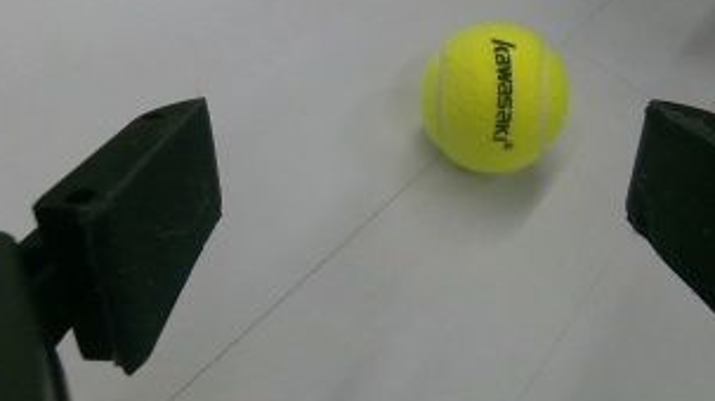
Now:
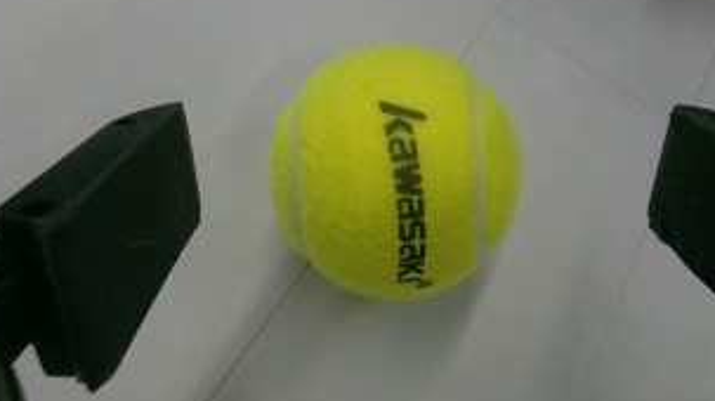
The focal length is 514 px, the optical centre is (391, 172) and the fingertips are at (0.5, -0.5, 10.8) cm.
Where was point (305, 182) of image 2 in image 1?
[448, 78]
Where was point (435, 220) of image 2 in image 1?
[517, 98]
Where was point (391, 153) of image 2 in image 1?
[496, 60]
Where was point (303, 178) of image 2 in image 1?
[446, 76]
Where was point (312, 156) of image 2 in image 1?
[453, 64]
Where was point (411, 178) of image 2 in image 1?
[506, 73]
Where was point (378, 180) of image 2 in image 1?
[489, 73]
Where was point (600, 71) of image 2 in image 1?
[636, 86]
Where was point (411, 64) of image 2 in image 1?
[509, 26]
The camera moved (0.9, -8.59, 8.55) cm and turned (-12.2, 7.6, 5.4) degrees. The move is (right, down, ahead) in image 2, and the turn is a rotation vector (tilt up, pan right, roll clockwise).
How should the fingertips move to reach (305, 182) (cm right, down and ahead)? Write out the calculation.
Match in image 1: (448, 78)
Lens distortion: small
Corrected for the turn = (448, 78) rotated by (12.2, -7.6, -5.4) degrees = (366, -43)
Parallax in y = -43 − 182 = -225 px
Pixels from centre = -43 − 172 = -215 px
Depth = (focal length × move down − pixels from centre × move ahead) / parallax = (514 × (-8.59) − (-215) × 8.55) / (-225) = (-4415.26 − (-1838.25)) / (-225) = -2577.01 / (-225) = 11.5 cm
Right of the camera = (x − centre x) × depth / focal length = (305 − 391) × 11.5 / 514 = -1.9 cm
Down from the camera = (y − centre y) × depth / focal length = (182 − 172) × 11.5 / 514 = 0.2 cm
From the fingertips = (right, down, depth) − fingertips = (-1.9, 0.2, 11.5) − (0.5, -0.5, 10.8) = (-2.4, 0.7, 0.7) cm
If I closed now, would that point be between the fingertips? maybe
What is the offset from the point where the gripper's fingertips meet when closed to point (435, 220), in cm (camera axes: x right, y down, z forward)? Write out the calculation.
Match in image 1: (517, 98)
Lens distortion: small
Corrected for the turn = (517, 98) rotated by (12.2, -7.6, -5.4) degrees = (439, -25)
Parallax in y = -25 − 220 = -245 px
Pixels from centre = -25 − 172 = -197 px
Depth = (focal length × move down − pixels from centre × move ahead) / parallax = (514 × (-8.59) − (-197) × 8.55) / (-245) = (-4415.26 − (-1684.35)) / (-245) = -2730.91 / (-245) = 11.1 cm
Right of the camera = (x − centre x) × depth / focal length = (435 − 391) × 11.1 / 514 = 1.0 cm
Down from the camera = (y − centre y) × depth / focal length = (220 − 172) × 11.1 / 514 = 1.0 cm
From the fingertips = (right, down, depth) − fingertips = (1.0, 1.0, 11.1) − (0.5, -0.5, 10.8) = (0.5, 1.5, 0.3) cm
If I closed now, would that point be between the fingertips? maybe
